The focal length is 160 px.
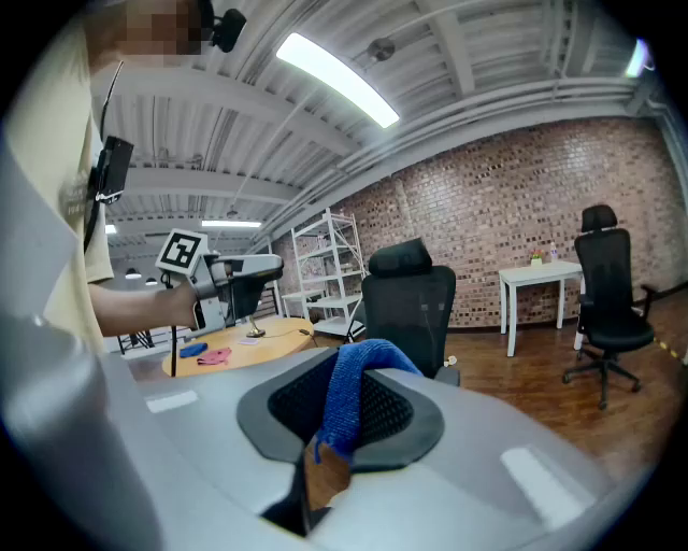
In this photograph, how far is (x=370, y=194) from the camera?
95.36 inches

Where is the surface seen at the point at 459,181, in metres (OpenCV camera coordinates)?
(1.400, -1.093, 1.599)

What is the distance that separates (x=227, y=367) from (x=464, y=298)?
2.304 m

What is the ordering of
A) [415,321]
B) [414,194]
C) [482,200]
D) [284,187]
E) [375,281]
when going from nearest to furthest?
[415,321], [375,281], [482,200], [414,194], [284,187]

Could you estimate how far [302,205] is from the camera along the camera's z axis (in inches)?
123.67

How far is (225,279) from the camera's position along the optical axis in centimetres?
20.0

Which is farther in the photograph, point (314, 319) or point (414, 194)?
point (314, 319)

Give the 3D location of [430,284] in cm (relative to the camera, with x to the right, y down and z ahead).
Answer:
(37.4, 6.1, 66.2)

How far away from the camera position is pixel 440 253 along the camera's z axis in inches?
74.10

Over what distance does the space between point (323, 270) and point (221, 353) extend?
8.617 ft

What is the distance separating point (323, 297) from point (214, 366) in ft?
9.064

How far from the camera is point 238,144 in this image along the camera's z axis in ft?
5.341

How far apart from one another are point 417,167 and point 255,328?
2.572 m

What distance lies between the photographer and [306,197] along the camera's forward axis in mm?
2869

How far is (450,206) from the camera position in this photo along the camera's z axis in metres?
1.719

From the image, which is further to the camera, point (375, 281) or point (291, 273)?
point (291, 273)

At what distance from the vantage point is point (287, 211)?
3.301 m

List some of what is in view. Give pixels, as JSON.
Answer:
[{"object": "cloth", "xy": [349, 393]}]
